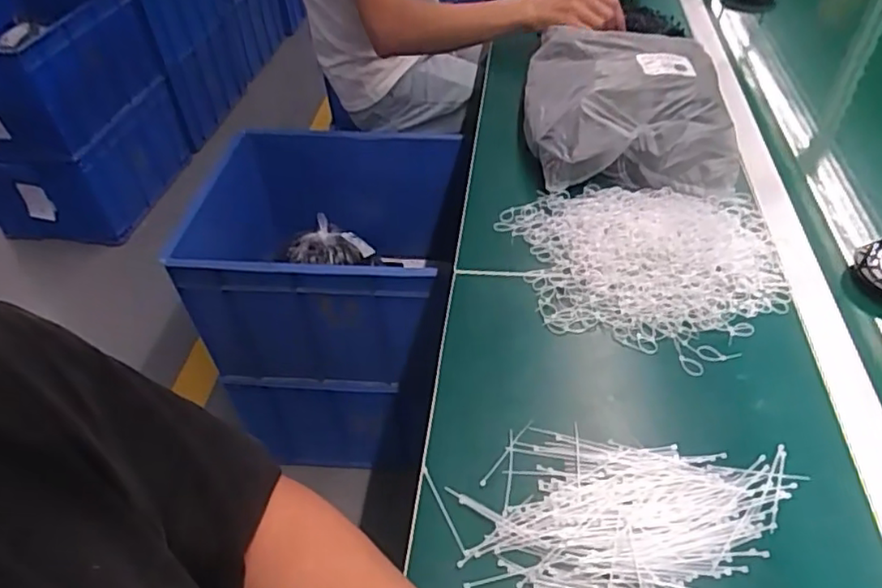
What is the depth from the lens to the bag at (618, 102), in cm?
80.4
